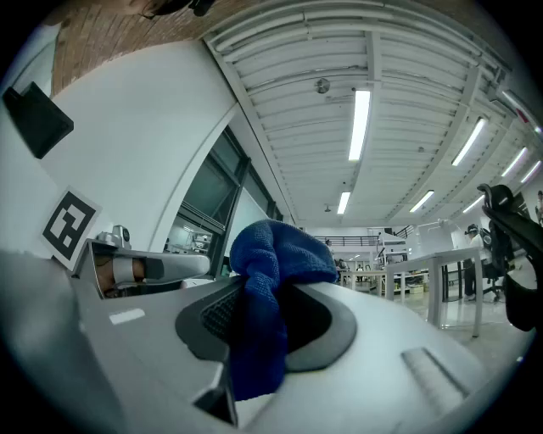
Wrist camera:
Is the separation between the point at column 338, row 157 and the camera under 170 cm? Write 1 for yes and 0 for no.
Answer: 0
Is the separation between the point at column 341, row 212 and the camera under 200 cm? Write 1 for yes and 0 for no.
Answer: 0
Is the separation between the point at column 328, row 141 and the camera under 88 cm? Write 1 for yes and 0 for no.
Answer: 0
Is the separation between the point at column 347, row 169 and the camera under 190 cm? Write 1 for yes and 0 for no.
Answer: 0
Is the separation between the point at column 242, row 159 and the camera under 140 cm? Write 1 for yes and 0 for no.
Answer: 0
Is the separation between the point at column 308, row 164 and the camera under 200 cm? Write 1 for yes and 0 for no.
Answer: 0
